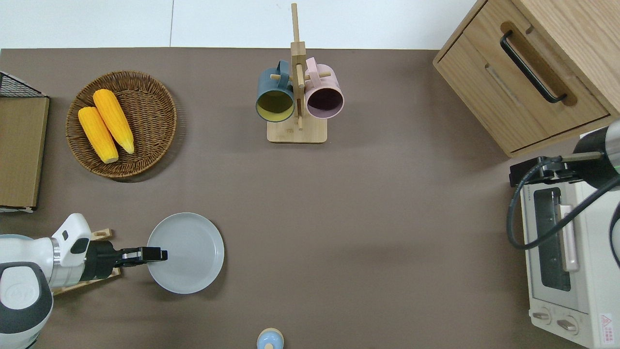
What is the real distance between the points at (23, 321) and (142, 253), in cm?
21.0
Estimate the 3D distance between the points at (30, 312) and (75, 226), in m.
0.147
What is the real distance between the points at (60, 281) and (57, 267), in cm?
2.7
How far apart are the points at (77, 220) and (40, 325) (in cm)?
16.9
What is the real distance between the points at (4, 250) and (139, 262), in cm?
22.3
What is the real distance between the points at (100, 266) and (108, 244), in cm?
4.4
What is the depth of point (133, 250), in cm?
69.3
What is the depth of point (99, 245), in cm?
63.1
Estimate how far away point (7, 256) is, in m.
0.514
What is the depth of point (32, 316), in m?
0.477
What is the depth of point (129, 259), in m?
0.659
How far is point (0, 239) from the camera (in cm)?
53.2
